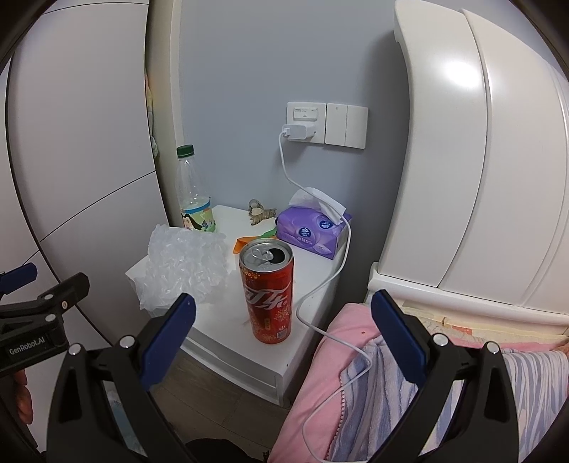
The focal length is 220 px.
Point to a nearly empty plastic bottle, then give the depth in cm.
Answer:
[194, 192], 38.6 cm

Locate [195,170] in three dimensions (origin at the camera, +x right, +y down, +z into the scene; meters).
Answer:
(-0.162, -0.123, 0.374)

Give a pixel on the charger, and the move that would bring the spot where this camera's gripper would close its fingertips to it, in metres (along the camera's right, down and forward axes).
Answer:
(297,132), offset (0.028, -0.234, 0.256)

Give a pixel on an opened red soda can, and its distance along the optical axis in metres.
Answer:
(269, 292), 0.219 metres

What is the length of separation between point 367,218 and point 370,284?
0.19 m

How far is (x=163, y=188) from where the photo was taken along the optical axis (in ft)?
2.18

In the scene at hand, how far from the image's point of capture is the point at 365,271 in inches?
22.00

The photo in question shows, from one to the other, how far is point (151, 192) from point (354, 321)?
623 mm

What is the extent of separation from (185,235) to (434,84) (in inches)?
17.20

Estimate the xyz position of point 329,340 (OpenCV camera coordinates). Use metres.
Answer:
(0.079, 0.176, 0.337)

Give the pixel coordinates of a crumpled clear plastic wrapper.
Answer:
(185, 267)

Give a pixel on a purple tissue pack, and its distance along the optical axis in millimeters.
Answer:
(313, 232), 427 millimeters

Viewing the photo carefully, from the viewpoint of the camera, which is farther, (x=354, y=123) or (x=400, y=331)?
(x=354, y=123)

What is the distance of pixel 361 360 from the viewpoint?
272mm

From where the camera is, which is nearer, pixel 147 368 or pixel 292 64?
pixel 147 368

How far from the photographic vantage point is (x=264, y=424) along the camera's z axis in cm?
54.7

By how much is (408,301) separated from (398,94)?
1.302 ft

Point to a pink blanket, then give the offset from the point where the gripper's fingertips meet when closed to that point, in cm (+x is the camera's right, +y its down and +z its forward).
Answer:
(313, 385), offset (4.7, 19.3, 15.2)

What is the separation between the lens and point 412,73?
176mm

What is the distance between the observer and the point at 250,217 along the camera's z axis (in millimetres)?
572

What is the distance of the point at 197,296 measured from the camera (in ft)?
1.03

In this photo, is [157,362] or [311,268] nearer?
[157,362]

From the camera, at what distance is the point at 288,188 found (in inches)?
20.78
